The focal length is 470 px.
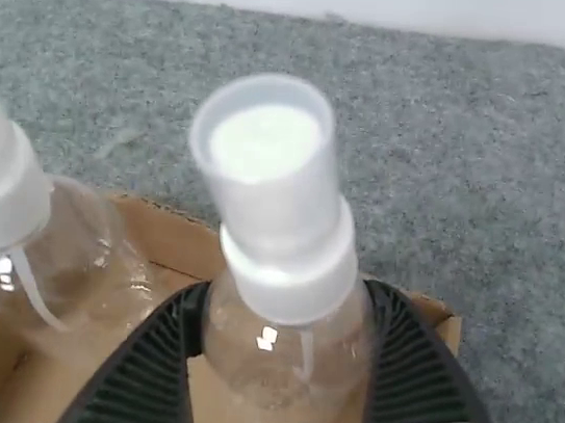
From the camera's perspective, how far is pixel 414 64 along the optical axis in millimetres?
350

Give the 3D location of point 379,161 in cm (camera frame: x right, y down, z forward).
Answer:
(6.5, -3.4, 31.2)

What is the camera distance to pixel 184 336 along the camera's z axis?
0.114 meters

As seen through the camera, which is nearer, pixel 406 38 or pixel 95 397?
pixel 95 397

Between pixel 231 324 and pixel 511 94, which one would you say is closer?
pixel 231 324

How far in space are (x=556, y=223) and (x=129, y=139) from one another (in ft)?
0.946

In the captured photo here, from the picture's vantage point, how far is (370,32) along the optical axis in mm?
364

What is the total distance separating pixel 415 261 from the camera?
278 mm

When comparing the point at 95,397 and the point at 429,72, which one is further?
the point at 429,72

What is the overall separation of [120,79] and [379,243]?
0.747 ft

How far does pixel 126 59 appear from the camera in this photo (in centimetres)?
36.6

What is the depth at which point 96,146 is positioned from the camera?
13.03 inches

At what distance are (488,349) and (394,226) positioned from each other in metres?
0.087

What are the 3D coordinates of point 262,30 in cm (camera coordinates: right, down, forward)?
(-1.5, -14.3, 37.1)

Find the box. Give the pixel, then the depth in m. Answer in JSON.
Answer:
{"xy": [2, 407], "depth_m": 0.234}

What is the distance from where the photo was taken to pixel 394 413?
0.278 ft

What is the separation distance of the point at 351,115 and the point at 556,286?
17.0 cm

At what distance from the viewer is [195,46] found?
36.9 centimetres
